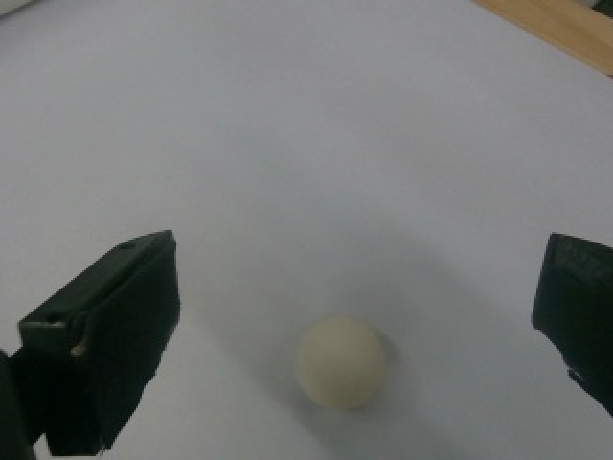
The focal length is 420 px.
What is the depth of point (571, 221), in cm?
24.8
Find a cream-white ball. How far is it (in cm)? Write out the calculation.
Position in the image: (340, 351)
Edges: (298, 355), (381, 369)
Size in pixels = sqrt((381 - 298)^2 + (369 - 355)^2) = 84 px
True size: about 3.6 cm
Distance from the camera = focal length * true size / size in pixels = 420 * 3.6 / 84 = 18.0 cm
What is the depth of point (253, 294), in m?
0.22
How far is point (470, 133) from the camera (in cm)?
27.4
